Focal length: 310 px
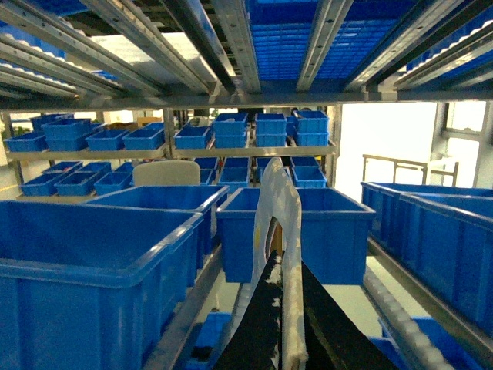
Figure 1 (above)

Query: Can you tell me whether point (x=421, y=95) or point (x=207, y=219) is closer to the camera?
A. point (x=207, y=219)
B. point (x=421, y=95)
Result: A
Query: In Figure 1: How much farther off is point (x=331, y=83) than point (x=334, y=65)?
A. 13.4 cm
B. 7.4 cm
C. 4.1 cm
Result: A
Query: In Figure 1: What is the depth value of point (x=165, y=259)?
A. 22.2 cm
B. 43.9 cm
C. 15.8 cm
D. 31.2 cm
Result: B
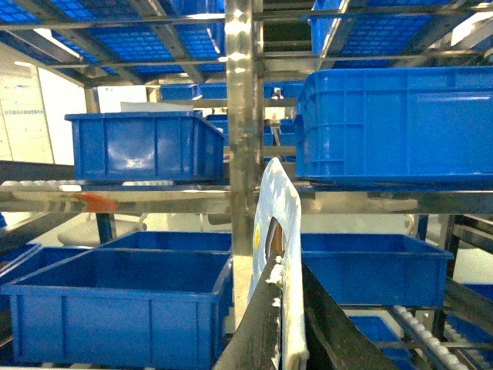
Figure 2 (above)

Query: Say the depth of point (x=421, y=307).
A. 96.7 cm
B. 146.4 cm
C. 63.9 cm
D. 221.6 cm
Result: A
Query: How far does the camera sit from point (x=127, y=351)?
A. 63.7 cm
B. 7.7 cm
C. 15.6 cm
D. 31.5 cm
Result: A
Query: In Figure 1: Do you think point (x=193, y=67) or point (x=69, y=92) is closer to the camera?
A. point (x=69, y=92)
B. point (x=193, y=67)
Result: B
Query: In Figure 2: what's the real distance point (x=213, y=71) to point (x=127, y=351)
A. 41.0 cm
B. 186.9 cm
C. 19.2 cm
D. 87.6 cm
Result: D
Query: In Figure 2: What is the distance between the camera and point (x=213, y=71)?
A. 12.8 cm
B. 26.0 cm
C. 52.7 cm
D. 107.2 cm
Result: D
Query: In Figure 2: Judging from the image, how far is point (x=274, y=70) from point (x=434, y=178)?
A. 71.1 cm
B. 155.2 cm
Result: A
